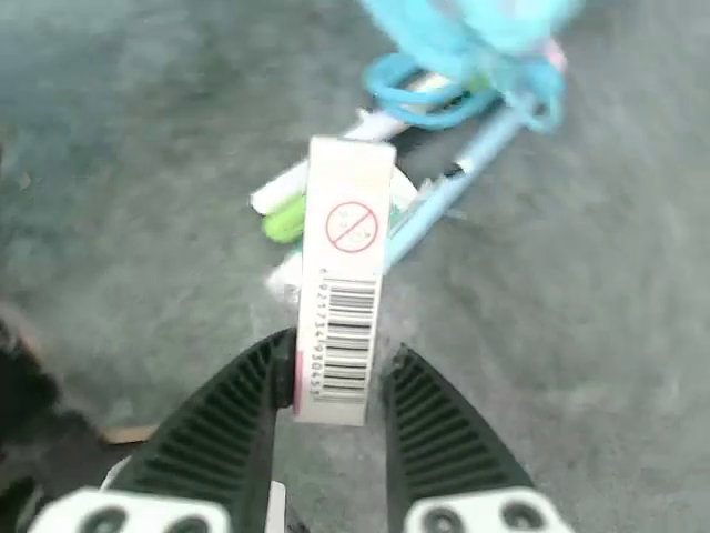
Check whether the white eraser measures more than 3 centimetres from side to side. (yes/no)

no

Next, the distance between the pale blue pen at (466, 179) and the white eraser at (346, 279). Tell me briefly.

About 15 centimetres apart.

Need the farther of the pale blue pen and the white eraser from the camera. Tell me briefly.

The pale blue pen, I'd say.

